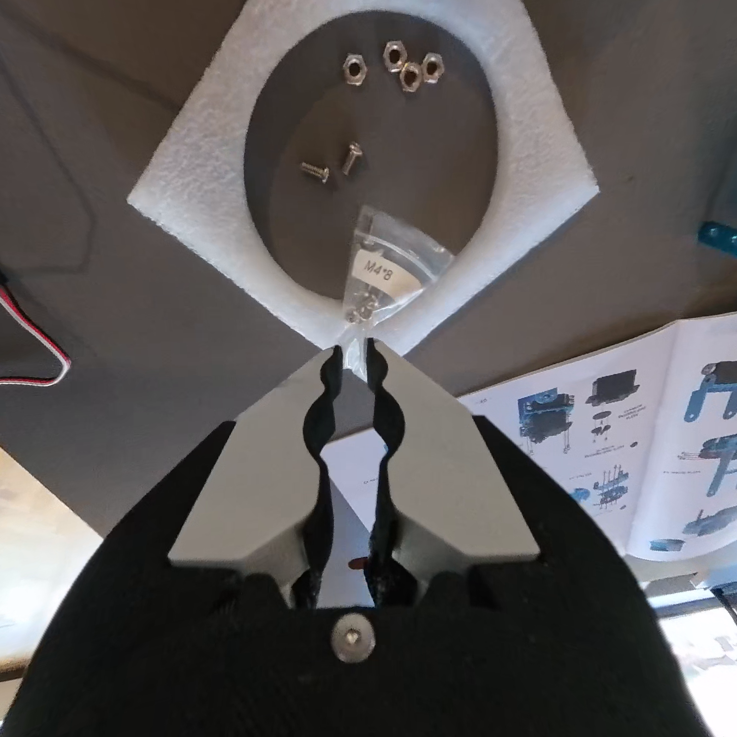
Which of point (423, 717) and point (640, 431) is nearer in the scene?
point (423, 717)

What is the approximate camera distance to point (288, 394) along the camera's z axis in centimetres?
10.3

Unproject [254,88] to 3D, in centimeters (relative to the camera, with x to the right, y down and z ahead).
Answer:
(-3.2, -7.9, 10.7)

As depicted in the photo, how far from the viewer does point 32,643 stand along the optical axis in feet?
8.174

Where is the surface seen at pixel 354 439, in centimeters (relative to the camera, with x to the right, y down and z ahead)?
(-0.9, 4.2, 21.8)

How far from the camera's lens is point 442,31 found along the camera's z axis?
0.380 ft

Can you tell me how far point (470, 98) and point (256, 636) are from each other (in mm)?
156

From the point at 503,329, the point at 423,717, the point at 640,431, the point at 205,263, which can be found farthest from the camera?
the point at 640,431

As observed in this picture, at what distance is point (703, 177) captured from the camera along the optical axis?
0.156 metres

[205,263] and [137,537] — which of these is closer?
[137,537]

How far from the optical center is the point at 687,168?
0.153m

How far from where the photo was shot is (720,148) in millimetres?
150

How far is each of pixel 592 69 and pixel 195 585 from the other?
182 millimetres

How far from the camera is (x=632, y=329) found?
199mm

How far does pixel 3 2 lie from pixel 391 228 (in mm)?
121

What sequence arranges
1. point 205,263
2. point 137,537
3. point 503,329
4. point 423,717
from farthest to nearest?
point 503,329, point 205,263, point 137,537, point 423,717

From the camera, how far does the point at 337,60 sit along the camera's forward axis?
4.60 inches

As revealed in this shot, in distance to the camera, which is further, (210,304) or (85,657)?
(210,304)

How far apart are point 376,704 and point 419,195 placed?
146 millimetres

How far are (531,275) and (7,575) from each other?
3054 mm

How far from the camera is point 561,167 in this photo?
0.437ft

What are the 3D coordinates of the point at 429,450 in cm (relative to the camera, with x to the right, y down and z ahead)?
(1.4, 1.9, 8.5)

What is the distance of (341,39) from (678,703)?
0.163 m
